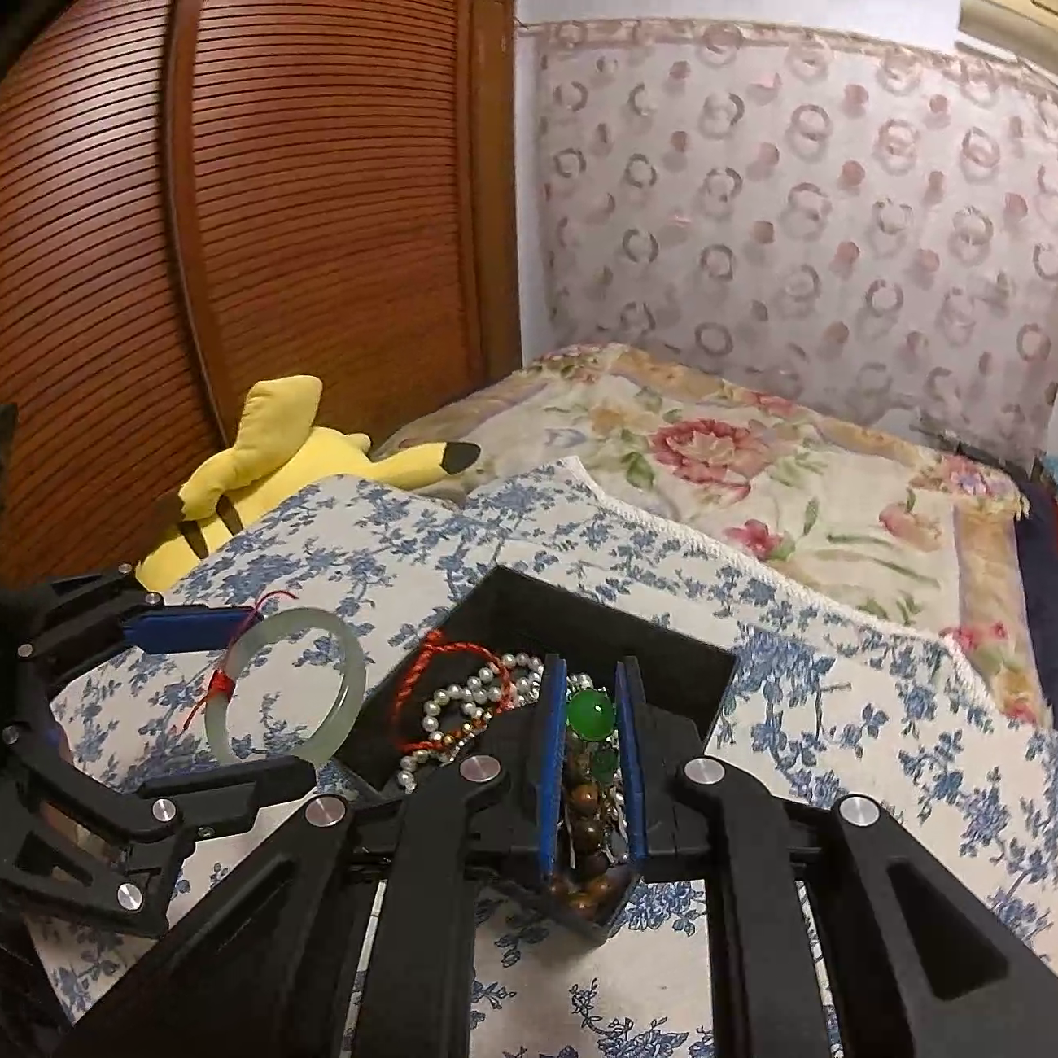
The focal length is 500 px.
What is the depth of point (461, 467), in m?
0.71
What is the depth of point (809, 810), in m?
0.07
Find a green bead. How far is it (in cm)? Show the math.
Location: (591, 714)
Edge pixels: (591, 689), (591, 741)
Size in the image = 741 - 689 = 52 px
True size: about 1.3 cm
Depth = focal length * true size / size in the image = 500 * 1.3 / 52 = 12.5 cm
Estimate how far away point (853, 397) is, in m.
1.71
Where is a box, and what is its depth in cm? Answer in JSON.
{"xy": [509, 611], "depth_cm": 25.8}
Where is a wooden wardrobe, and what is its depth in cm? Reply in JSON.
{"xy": [256, 251], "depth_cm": 60.3}
